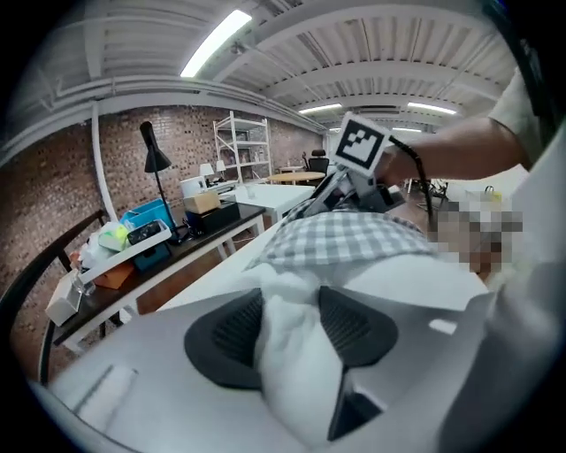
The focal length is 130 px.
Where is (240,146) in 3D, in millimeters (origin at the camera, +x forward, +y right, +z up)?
(2638, -1038, 1720)

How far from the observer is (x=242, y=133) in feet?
9.302

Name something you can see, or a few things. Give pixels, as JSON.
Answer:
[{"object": "checked cloth", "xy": [345, 236]}, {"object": "white pillow", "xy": [297, 389]}]

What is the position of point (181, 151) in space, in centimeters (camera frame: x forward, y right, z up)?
(188.3, -190.4, 131.0)

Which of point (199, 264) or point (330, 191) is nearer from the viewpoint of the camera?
point (330, 191)

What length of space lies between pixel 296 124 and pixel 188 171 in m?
4.188

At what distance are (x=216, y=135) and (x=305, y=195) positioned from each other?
2506 millimetres

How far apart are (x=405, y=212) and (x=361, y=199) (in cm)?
310.9

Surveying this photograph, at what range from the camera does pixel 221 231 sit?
571 millimetres

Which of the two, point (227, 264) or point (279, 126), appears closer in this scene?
point (227, 264)

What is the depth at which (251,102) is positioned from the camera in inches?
102.46

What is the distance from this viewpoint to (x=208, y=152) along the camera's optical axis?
2.309 meters

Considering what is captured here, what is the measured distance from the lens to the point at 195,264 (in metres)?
1.428

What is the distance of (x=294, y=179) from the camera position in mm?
1853

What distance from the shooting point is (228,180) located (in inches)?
110.55

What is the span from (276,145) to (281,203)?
389.8 cm

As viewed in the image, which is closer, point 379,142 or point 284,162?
point 379,142

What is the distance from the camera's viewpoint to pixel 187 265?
140.9 cm
